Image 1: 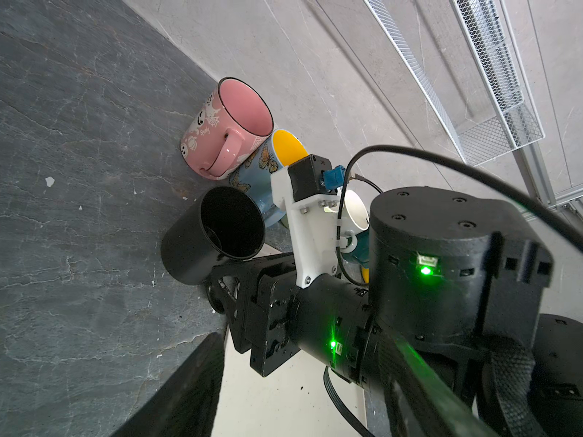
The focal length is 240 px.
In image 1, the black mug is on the left.
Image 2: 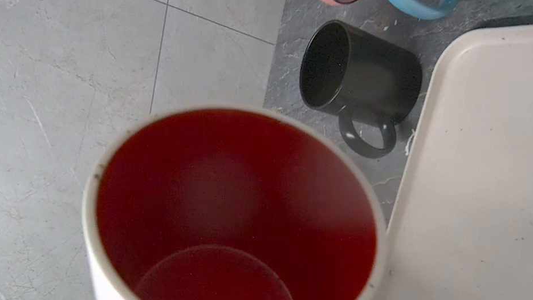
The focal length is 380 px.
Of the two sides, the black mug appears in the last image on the right.
